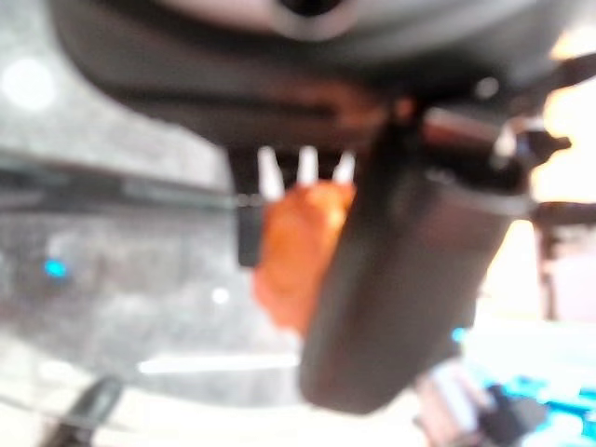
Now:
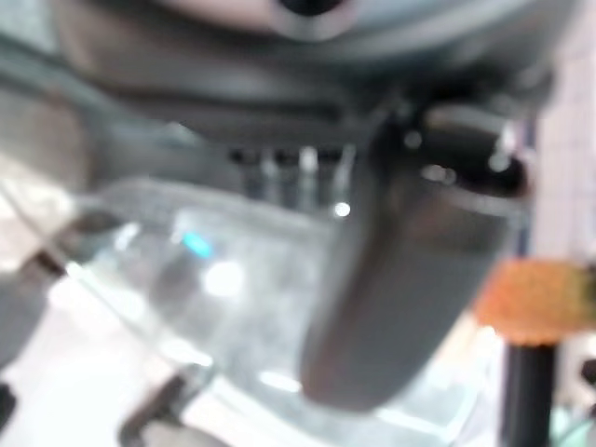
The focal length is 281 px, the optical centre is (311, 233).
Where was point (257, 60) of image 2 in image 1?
on the gripper
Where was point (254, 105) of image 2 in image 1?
on the gripper
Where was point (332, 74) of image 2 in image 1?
on the gripper
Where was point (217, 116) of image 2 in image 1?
on the gripper
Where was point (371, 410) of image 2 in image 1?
on the gripper
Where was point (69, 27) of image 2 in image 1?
on the gripper
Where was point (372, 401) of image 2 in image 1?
on the gripper
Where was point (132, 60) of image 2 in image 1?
on the gripper
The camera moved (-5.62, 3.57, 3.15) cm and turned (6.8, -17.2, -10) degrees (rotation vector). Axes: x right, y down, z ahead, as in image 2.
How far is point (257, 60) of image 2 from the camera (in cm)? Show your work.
In image 1: it moves with the camera, so can't triangulate
Estimated depth ≈ 4.7 cm
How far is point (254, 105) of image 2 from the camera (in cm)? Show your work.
In image 1: it moves with the camera, so can't triangulate
Estimated depth ≈ 5.8 cm
